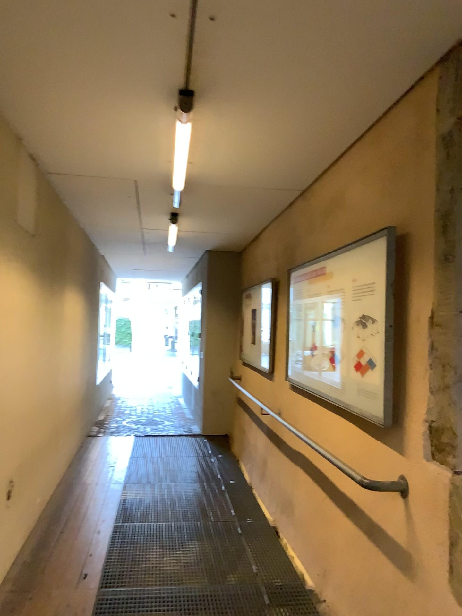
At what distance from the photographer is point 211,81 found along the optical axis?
222cm

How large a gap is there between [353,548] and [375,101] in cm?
218

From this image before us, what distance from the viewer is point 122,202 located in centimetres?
429

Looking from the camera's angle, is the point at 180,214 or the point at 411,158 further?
the point at 180,214

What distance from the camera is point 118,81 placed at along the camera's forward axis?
225 cm

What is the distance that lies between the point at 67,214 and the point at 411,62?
3411 mm

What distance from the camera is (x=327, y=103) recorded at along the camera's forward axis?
2.38 metres

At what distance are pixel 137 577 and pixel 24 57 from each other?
2836 millimetres

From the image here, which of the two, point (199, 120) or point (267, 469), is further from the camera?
point (267, 469)

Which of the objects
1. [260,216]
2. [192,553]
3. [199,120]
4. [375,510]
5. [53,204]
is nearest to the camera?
[375,510]

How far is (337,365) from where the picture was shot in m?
2.91

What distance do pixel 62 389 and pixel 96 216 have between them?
1625 mm

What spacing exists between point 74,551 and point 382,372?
7.95ft

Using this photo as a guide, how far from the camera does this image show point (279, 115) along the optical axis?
8.27 feet

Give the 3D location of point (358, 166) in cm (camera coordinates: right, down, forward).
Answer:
(71, -78, 287)

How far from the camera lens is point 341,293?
286 centimetres

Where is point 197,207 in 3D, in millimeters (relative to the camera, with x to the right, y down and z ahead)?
(-304, -870, 4516)

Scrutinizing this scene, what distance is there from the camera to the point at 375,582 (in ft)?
7.70

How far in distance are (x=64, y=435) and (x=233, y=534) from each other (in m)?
1.99

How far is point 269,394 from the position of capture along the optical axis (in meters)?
4.77

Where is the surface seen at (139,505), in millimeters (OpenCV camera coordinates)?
(-767, 1652, 4273)

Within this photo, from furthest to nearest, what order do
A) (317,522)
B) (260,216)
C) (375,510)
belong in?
1. (260,216)
2. (317,522)
3. (375,510)

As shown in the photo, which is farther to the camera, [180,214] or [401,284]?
[180,214]
